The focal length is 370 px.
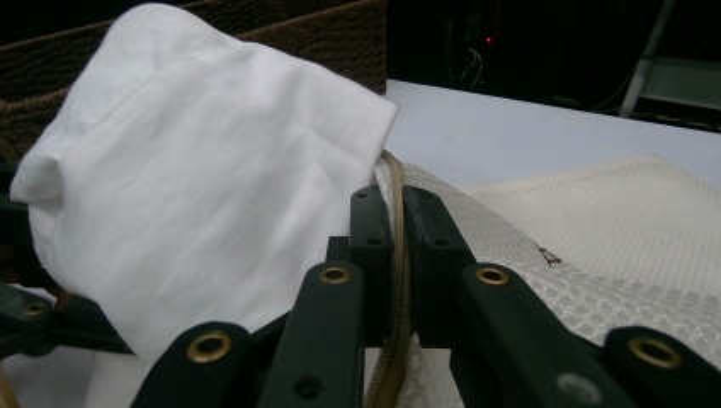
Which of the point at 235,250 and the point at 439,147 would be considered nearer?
the point at 235,250

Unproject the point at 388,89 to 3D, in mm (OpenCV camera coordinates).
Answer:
(39, -156, 505)

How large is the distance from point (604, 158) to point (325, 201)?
30.5cm

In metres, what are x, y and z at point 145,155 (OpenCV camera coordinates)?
(-0.066, -0.015, 0.113)

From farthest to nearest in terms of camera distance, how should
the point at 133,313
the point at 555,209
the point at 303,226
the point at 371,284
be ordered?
the point at 555,209, the point at 303,226, the point at 133,313, the point at 371,284

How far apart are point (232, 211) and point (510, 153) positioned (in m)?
0.30

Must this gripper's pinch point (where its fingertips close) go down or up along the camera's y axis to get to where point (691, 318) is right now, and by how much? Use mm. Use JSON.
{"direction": "down", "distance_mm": 51}

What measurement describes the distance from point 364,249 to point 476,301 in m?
0.03

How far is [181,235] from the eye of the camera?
110mm

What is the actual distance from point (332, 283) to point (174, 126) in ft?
0.27

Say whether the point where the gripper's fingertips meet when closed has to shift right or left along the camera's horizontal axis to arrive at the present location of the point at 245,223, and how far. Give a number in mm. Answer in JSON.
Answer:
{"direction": "left", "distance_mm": 45}

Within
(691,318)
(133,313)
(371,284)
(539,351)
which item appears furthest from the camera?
(691,318)

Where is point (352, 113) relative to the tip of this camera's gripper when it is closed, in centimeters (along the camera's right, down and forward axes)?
(-1.1, -4.1, 2.8)

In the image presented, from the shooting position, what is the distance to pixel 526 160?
33.7 cm

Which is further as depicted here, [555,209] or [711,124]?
[711,124]

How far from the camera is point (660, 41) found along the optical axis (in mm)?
1223

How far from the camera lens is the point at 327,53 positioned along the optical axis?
0.39m

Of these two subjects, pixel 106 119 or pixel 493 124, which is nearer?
pixel 106 119

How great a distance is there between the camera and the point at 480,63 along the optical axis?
170.7cm

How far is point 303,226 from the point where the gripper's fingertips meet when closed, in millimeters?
31

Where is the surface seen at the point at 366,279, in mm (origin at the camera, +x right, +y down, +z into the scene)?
(1, 16, 78)

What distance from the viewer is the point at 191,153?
118 mm

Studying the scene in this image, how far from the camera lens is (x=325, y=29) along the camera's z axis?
1.237ft

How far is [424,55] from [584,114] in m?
1.31

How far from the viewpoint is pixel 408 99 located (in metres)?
0.47

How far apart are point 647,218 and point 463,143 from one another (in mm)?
167

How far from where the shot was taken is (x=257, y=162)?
124 millimetres
